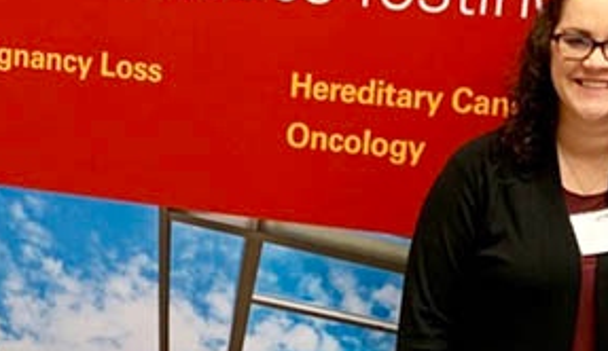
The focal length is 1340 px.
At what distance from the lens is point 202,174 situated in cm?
257

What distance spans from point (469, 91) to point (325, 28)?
29 cm

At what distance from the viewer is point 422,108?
2.41 metres

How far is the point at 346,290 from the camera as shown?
98.0 inches

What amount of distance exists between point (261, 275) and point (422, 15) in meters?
0.58

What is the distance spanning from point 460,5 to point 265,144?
0.45 m

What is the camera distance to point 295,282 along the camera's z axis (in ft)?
8.27

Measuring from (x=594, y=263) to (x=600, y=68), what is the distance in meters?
0.29

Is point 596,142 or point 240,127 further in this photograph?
point 240,127

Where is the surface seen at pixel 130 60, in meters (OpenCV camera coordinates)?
(-0.33, -0.22, 2.61)

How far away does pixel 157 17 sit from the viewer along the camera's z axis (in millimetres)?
2588

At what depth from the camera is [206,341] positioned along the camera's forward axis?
2.59 m

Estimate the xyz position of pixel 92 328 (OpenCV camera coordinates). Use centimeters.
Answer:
(-42, 31, 268)

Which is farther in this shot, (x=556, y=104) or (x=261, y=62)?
(x=261, y=62)

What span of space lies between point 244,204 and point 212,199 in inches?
2.5

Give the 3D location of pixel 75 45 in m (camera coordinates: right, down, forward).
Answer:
(-0.45, -0.25, 2.66)

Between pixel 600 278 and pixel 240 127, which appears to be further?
pixel 240 127

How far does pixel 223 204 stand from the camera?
256 cm

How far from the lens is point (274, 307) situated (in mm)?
2536

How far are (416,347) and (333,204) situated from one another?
1.66 feet

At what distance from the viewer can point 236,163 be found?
8.36ft
